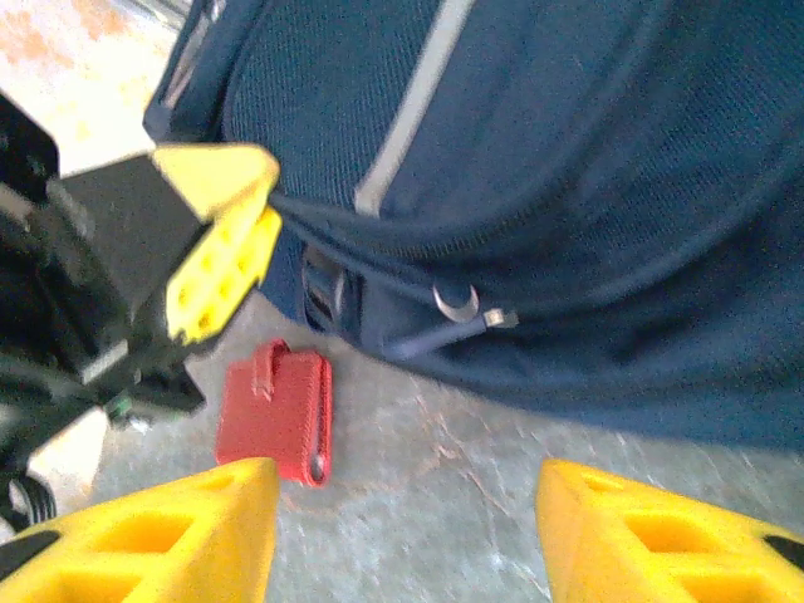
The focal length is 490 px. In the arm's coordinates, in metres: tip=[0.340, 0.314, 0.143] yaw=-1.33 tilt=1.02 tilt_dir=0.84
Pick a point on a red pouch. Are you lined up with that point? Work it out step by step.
Red pouch: pixel (277, 415)
Spot straight below the gripper: (637, 471)
Offset right in the image ≈ -0.206 m
Offset up in the image ≈ 0.032 m
Image right, in the arm's axes = (cos(yaw), sin(yaw)) = (cos(-1.33), sin(-1.33)) = (0.238, -0.971)
Image up, in the arm's axes = (-sin(yaw), cos(yaw)) = (0.971, 0.238)
Move = offset right × image right + offset up × image up = -0.206 × (0.238, -0.971) + 0.032 × (0.971, 0.238) = (-0.018, 0.208) m
Target = tip + move = (0.340, 0.314) + (-0.018, 0.208) = (0.322, 0.522) m
Distance to move = √((-0.018)² + 0.208²) = 0.209 m
Lined up (within 0.02 m)? 0.209 ≥ 0.02, so no
